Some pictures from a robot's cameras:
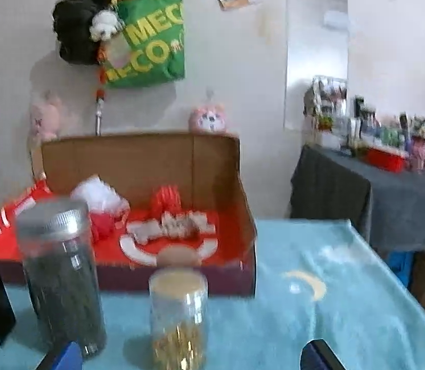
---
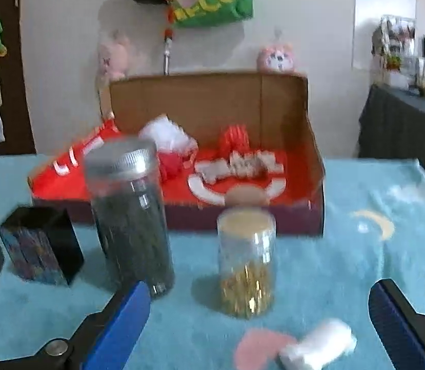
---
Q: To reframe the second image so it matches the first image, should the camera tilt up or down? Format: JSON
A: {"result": "up"}
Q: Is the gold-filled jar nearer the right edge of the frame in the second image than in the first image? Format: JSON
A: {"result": "yes"}
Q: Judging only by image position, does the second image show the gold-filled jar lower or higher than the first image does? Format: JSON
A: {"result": "higher"}
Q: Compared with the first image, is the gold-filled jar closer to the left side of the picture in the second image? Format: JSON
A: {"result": "no"}
